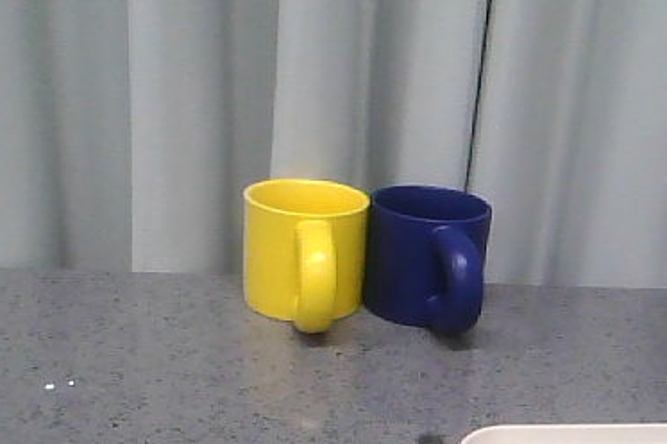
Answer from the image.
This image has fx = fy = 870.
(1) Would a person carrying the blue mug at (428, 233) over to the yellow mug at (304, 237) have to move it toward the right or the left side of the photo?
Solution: Left
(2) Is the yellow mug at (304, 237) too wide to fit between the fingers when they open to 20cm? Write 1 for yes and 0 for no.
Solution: 0
